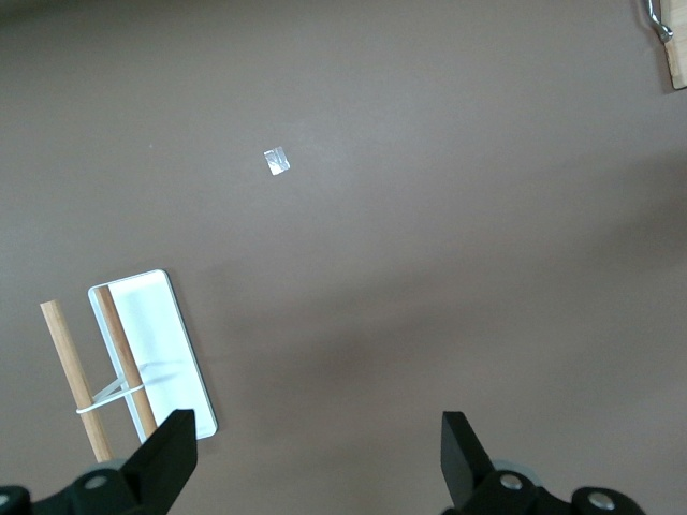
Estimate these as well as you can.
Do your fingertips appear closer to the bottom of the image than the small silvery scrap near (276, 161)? yes
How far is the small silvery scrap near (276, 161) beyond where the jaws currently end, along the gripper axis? about 378 mm
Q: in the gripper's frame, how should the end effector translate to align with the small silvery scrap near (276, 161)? left by 80 mm, up by 157 mm
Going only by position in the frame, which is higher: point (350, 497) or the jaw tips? the jaw tips
